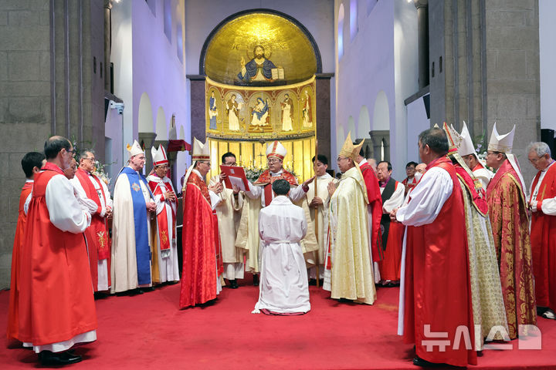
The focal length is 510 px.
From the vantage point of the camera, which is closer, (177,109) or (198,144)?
(198,144)

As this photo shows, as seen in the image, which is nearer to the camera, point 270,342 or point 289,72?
point 270,342

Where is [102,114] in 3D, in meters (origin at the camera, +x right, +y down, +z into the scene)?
(-2.69, -1.08, 7.74)

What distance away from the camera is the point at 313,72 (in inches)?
758

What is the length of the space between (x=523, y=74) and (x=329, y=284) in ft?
13.5

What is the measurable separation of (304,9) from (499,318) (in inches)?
653

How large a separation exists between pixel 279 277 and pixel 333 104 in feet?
46.8

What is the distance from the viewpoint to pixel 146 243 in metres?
6.41

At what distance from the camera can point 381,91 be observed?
12.5 m

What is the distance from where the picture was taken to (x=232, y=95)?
20.2 m

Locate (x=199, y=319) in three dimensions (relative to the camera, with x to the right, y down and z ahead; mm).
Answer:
(-779, 1340, 5031)

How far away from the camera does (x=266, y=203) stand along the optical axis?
6633 mm

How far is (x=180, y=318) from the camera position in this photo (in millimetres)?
5086

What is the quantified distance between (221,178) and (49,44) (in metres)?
3.01

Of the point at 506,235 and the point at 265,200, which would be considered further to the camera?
the point at 265,200

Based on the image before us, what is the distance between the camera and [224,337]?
173 inches

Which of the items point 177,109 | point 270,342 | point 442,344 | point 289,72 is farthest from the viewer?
point 289,72

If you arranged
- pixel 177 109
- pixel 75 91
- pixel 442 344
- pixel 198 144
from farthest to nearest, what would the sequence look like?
pixel 177 109 > pixel 75 91 > pixel 198 144 > pixel 442 344

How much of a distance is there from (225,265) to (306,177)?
13328 mm

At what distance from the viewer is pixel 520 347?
3953 mm

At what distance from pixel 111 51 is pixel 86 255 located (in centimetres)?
768

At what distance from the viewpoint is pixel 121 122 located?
34.1ft

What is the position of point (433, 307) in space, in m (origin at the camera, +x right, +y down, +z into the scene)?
(1.07, 0.85, 3.49)
